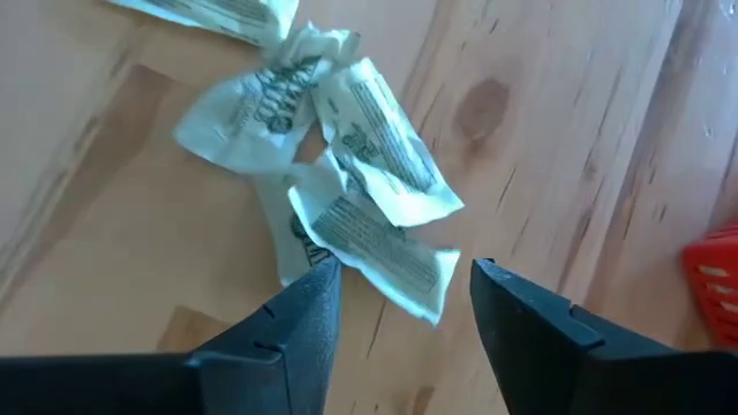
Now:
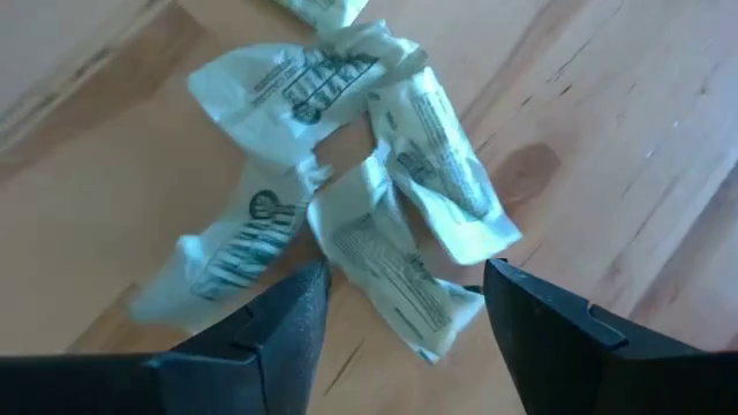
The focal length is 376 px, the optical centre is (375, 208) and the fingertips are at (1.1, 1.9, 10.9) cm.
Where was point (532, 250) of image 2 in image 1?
[509, 174]
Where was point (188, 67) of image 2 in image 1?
[170, 122]
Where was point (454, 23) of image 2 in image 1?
[375, 2]
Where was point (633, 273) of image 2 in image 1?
[607, 170]
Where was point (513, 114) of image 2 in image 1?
[455, 61]
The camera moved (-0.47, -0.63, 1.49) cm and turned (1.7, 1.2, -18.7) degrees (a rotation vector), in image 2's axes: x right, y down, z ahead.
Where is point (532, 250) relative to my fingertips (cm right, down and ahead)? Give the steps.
In image 1: (509, 174)
Lens distortion: small
Corrected for the turn = (509, 174) rotated by (-1.7, -1.2, 18.7) degrees = (502, 228)
Disparity in x = 502 - 532 = -30 px
Pixels from centre = 502 - 375 = 127 px
Depth = (focal length * move right - pixels from centre * move ahead) / disparity = (376 * (-0.47) - 127 * 1.49) / (-30) = (-176.72 - 189.23) / (-30) = -365.95 / (-30) = 12.2 cm
Right of the camera = (x - centre x) * depth / focal length = (532 - 375) * 12.2 / 376 = 5.1 cm
Down from the camera = (y - centre y) * depth / focal length = (250 - 208) * 12.2 / 376 = 1.4 cm
From the fingertips = (right, down, depth) - fingertips = (5.1, 1.4, 12.2) - (1.1, 1.9, 10.9) = (4.0, -0.5, 1.3) cm
Would closing now pinch that exact spot? maybe
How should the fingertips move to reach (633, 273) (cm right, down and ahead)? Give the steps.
In image 1: (607, 170)
Lens distortion: small
Corrected for the turn = (607, 170) rotated by (-1.7, -1.2, 18.7) degrees = (595, 256)
Disparity in x = 595 - 633 = -38 px
Pixels from centre = 595 - 375 = 220 px
Depth = (focal length * move right - pixels from centre * move ahead) / disparity = (376 * (-0.47) - 220 * 1.49) / (-38) = (-176.72 - 327.8) / (-38) = -504.52 / (-38) = 13.3 cm
Right of the camera = (x - centre x) * depth / focal length = (633 - 375) * 13.3 / 376 = 9.1 cm
Down from the camera = (y - centre y) * depth / focal length = (273 - 208) * 13.3 / 376 = 2.3 cm
From the fingertips = (right, down, depth) - fingertips = (9.1, 2.3, 13.3) - (1.1, 1.9, 10.9) = (8.0, 0.4, 2.4) cm
Would closing now pinch that exact spot? no
